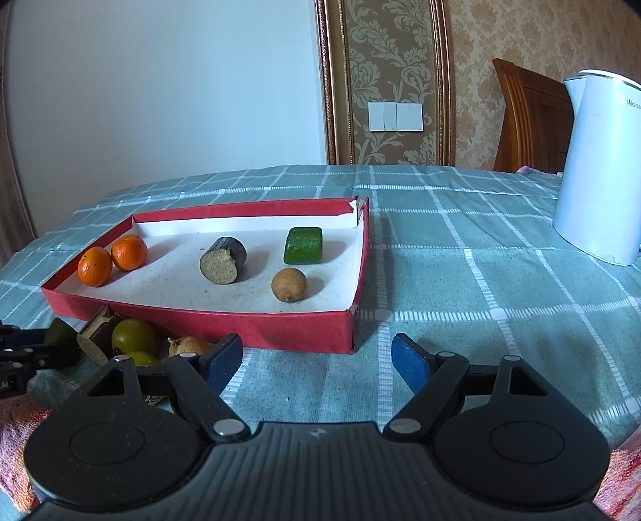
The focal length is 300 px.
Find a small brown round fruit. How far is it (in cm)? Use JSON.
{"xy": [288, 283], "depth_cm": 21.8}
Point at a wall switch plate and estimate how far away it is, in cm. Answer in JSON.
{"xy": [375, 107], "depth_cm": 76.2}
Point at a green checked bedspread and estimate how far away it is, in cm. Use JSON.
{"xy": [470, 270], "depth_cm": 24.8}
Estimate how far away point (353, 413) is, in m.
0.144
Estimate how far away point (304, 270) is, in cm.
26.4
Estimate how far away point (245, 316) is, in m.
0.171
